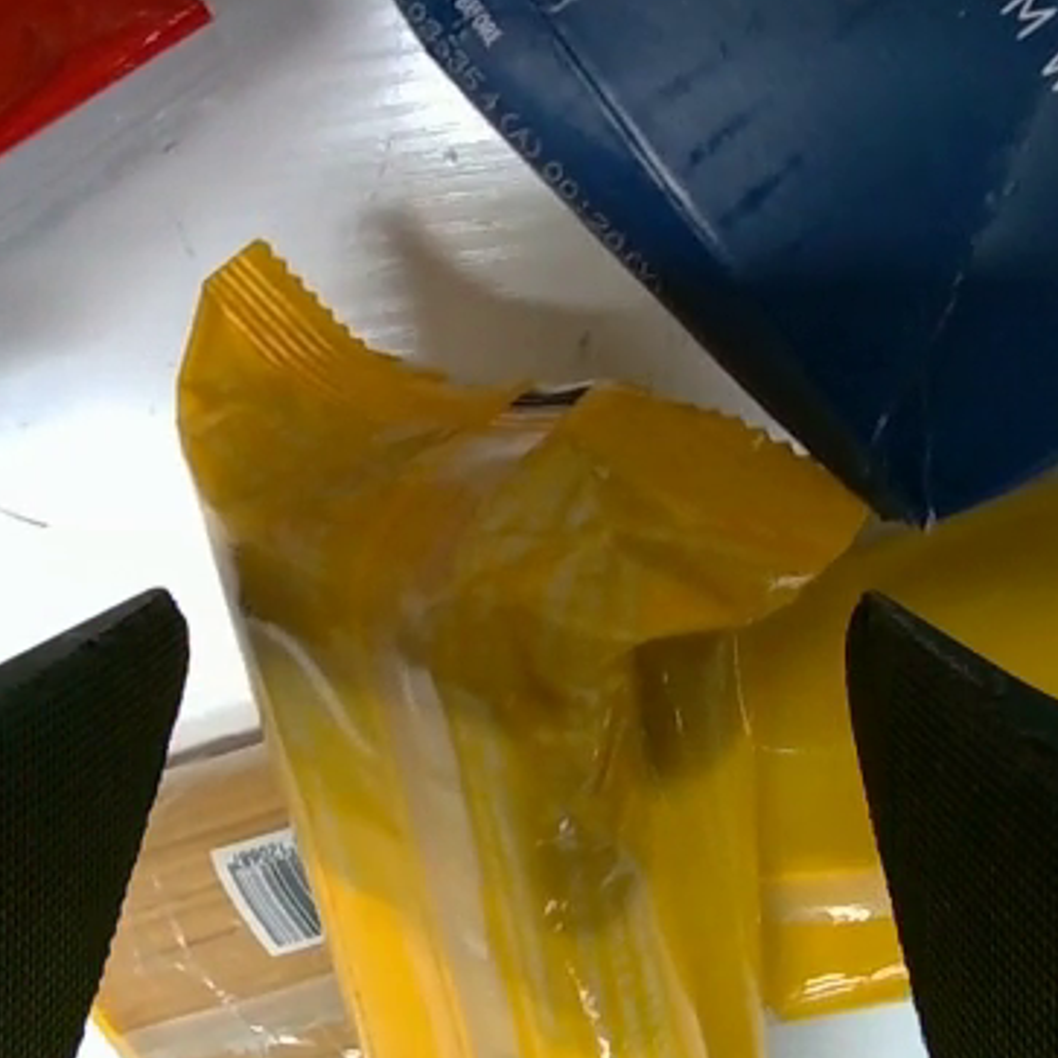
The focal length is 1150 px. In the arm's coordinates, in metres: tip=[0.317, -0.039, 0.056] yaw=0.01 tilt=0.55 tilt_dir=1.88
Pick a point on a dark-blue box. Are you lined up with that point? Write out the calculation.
Dark-blue box: at (992, 94)
Where the gripper would land: (507, 604)
Gap right in the image ≈ 0.049 m
Gap up in the image ≈ 0.065 m
Image right, in the arm's axes = (cos(yaw), sin(yaw)) = (cos(0.01), sin(0.01)) = (1.000, 0.010)
Image up, in the arm's axes = (-sin(yaw), cos(yaw)) = (-0.010, 1.000)
Move = gap right × image right + gap up × image up = 0.049 × (1.000, 0.010) + 0.065 × (-0.010, 1.000) = (0.048, 0.065) m
Target = tip + move = (0.317, -0.039) + (0.048, 0.065) = (0.365, 0.026) m
Distance to move = √(0.048² + 0.065²) = 0.081 m
Lined up (within 0.02 m)? 0.081 ≥ 0.02, so no
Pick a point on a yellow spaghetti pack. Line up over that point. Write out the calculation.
Yellow spaghetti pack: at (499, 584)
Where the gripper would land: (507, 604)
Gap right in the image ≈ 0.005 m
Gap up in the image ≈ 0.015 m
Image right, in the arm's axes = (cos(yaw), sin(yaw)) = (cos(0.01), sin(0.01)) = (1.000, 0.010)
Image up, in the arm's axes = (-sin(yaw), cos(yaw)) = (-0.010, 1.000)
Move = gap right × image right + gap up × image up = 0.005 × (1.000, 0.010) + 0.015 × (-0.010, 1.000) = (0.005, 0.015) m
Target = tip + move = (0.317, -0.039) + (0.005, 0.015) = (0.322, -0.024) m
Distance to move = √(0.005² + 0.015²) = 0.016 m
Lined up before moving (within 0.02 m)? 0.016 < 0.02, so yes
